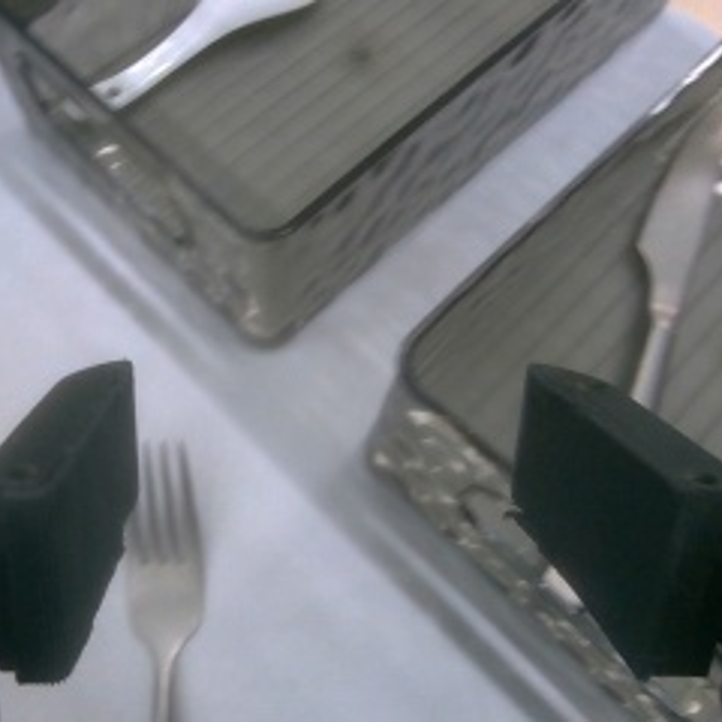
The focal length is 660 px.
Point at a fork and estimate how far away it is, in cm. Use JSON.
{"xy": [166, 573], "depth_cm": 20.8}
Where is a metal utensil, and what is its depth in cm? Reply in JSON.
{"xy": [669, 257], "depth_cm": 24.9}
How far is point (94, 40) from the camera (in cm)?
27.3
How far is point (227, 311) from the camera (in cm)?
23.0
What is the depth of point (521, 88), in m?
0.227
